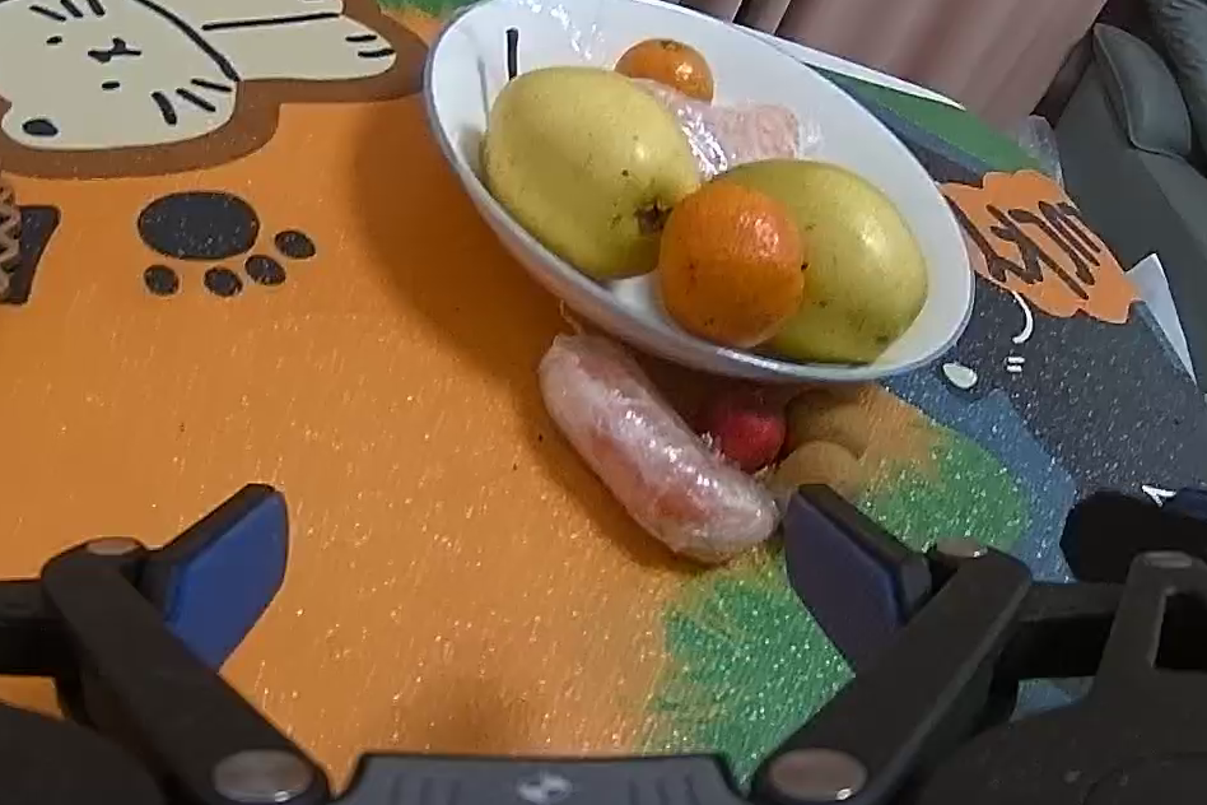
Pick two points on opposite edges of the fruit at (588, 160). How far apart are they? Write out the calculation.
Actual size ≈ 5.2 cm
Opposite edges: (537, 238), (638, 87)
Apparent size = √((638 - 537)² + (238 - 87)²) = 182 px
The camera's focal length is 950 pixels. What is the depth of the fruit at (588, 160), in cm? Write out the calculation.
Depth = focal length × actual size / apparent size = 950 × 5.2 / 182 = 27.1 cm
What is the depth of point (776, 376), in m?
0.249
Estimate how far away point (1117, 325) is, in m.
0.409
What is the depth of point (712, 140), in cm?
33.3
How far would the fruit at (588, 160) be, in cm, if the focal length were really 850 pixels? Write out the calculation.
Depth = focal length × actual size / apparent size = 850 × 5.2 / 182 = 24.3 cm
